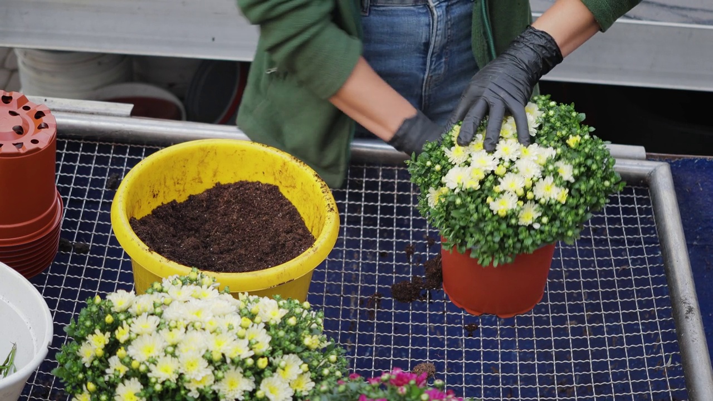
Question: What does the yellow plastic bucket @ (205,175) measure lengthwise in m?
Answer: 0.32 m

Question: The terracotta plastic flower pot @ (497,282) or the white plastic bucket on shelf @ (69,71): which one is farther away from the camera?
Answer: The white plastic bucket on shelf

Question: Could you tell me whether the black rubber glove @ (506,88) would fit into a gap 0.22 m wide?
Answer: Yep

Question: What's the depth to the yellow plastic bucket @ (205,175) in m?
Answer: 1.60 m

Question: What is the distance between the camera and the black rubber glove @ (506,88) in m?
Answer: 1.51 m

